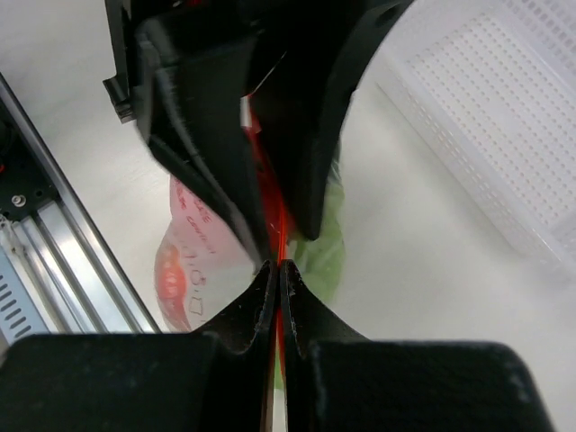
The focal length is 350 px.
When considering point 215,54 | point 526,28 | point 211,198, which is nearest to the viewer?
point 215,54

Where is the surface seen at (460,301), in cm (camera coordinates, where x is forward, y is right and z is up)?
(37.5, 18.5, -8.9)

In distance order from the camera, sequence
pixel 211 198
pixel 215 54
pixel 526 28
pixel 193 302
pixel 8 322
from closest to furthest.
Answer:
1. pixel 215 54
2. pixel 211 198
3. pixel 193 302
4. pixel 8 322
5. pixel 526 28

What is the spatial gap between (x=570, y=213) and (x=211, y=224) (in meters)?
0.416

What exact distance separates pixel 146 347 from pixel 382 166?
0.401 m

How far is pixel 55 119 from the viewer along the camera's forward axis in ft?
1.369

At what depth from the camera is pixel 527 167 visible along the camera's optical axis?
0.405 m

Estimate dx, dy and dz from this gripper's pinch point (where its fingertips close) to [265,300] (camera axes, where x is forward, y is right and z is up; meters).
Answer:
(-0.051, -0.003, -0.002)

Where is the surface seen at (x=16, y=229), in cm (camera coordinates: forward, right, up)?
(38.8, -30.2, -1.1)

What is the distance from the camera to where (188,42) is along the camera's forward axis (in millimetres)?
76

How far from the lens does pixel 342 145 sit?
0.413 m

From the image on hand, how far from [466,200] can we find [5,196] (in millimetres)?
514

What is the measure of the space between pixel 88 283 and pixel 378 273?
31.3cm

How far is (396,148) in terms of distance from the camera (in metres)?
0.412

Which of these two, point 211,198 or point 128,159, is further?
point 128,159

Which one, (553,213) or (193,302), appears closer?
(193,302)

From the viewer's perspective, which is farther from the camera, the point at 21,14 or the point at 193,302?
the point at 21,14

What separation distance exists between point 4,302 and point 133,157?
0.672 ft

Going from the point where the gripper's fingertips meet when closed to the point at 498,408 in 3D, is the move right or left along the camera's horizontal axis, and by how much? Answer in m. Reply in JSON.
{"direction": "right", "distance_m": 0.022}

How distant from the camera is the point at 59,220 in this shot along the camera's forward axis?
0.392 m

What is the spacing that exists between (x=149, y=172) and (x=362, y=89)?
0.271 meters

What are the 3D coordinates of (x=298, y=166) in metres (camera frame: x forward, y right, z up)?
(0.156, 0.005, 0.023)

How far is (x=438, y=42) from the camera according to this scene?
0.438 metres

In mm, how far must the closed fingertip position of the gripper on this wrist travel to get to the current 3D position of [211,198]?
40

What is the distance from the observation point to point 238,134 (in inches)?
4.41

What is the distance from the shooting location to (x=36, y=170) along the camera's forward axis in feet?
1.285

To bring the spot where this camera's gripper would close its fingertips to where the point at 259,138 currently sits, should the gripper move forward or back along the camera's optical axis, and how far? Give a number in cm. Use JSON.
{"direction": "forward", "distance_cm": 2.6}
